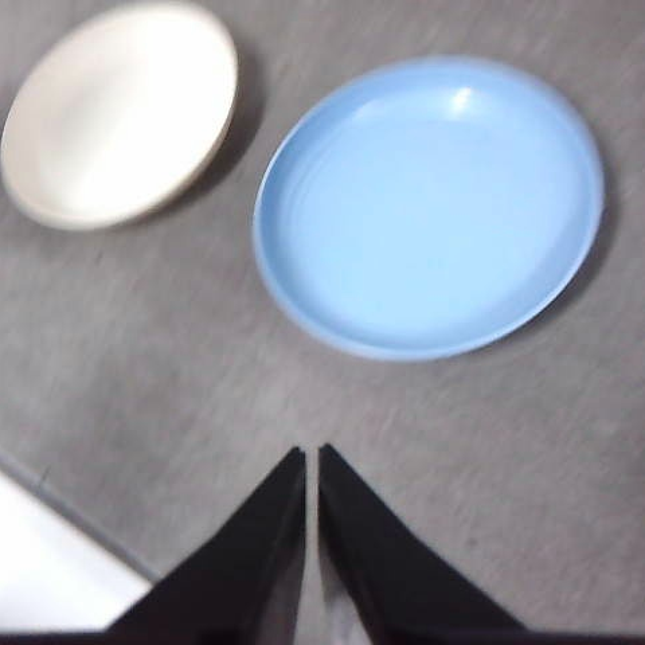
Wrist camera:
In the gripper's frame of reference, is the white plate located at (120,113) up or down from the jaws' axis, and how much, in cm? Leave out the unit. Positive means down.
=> -5.1
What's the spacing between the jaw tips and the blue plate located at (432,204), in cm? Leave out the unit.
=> 28.1
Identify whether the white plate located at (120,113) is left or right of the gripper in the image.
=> left
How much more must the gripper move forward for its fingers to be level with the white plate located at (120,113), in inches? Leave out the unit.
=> 15.9
